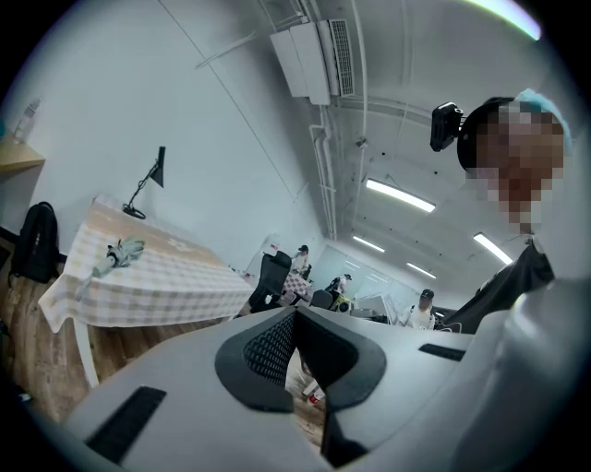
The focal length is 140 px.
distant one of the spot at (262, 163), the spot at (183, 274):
The spot at (262, 163)
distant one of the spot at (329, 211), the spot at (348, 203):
The spot at (348, 203)
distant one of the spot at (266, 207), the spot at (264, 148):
The spot at (266, 207)
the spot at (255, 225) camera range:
2.22 m
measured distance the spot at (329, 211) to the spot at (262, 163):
2.40 m
